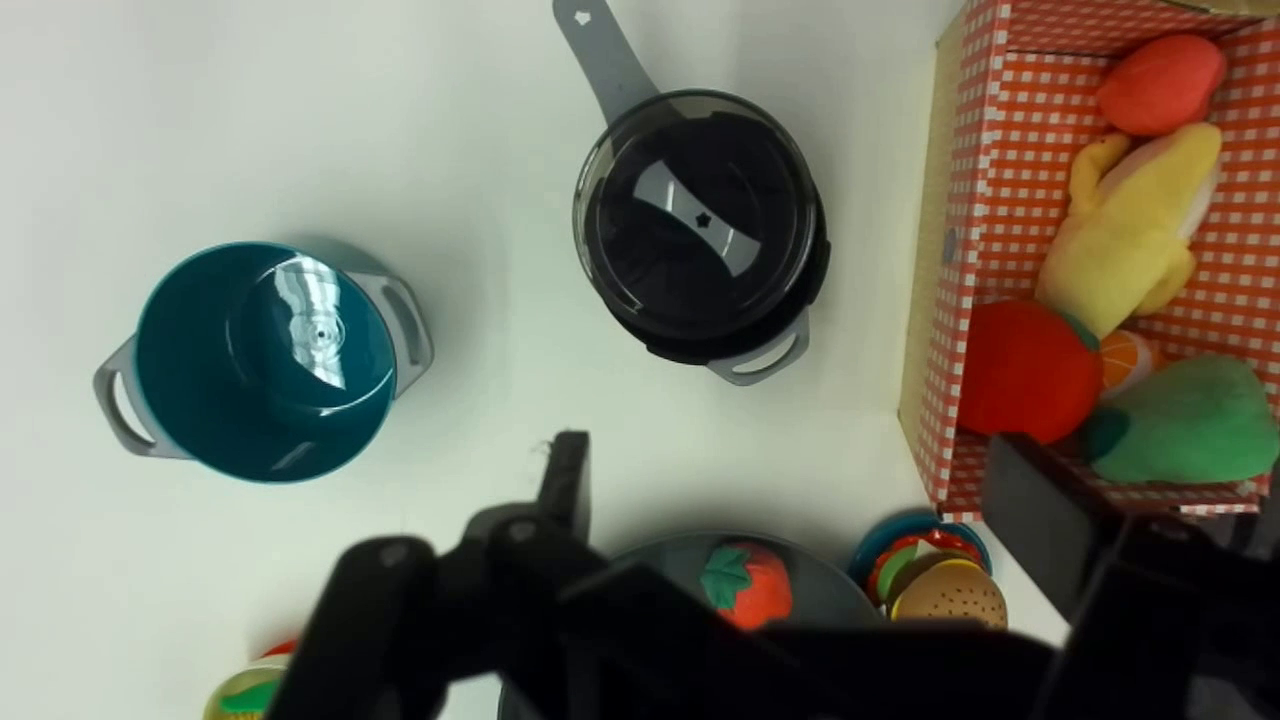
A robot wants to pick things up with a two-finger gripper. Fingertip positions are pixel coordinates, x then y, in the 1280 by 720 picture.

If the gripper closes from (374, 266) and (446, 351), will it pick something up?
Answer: No

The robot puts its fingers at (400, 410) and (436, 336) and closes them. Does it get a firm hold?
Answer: No

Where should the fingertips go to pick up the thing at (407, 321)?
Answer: [[367, 315], [442, 278]]

